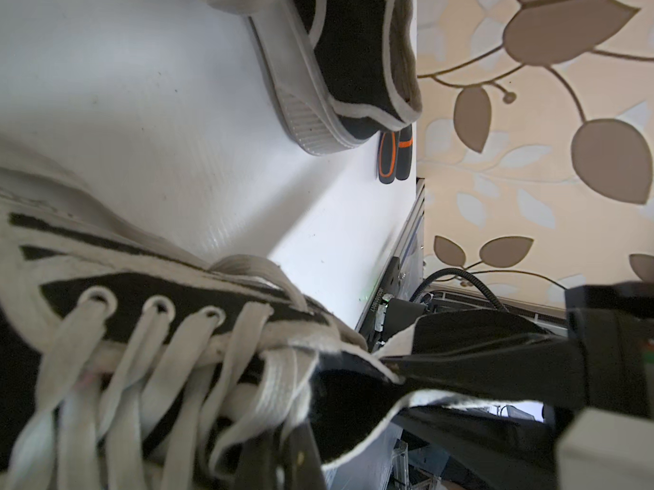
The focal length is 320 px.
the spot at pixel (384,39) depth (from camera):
0.159m.
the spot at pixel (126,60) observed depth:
0.111m.
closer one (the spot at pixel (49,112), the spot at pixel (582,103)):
The spot at pixel (49,112).
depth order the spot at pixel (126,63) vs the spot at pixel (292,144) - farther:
The spot at pixel (292,144).
